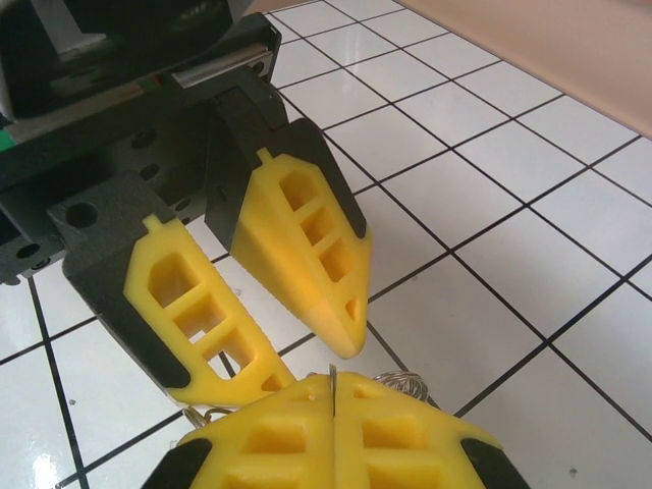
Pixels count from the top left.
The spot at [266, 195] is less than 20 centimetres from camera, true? yes
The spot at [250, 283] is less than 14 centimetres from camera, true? no
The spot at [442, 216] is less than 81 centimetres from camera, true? yes
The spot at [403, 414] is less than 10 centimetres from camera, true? yes
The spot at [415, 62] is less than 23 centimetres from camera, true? no
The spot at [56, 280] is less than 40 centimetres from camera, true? yes
